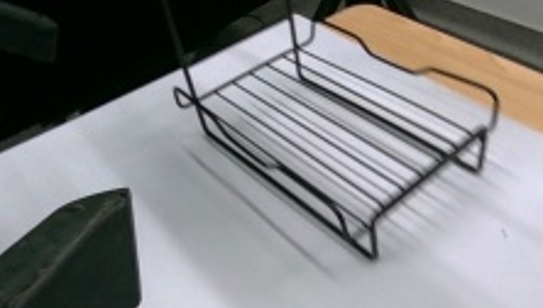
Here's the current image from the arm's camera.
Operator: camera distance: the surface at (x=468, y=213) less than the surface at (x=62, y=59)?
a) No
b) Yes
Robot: b) Yes
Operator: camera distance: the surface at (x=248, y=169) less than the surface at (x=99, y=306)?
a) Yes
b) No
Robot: b) No
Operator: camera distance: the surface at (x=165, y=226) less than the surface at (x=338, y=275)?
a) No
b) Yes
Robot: a) No
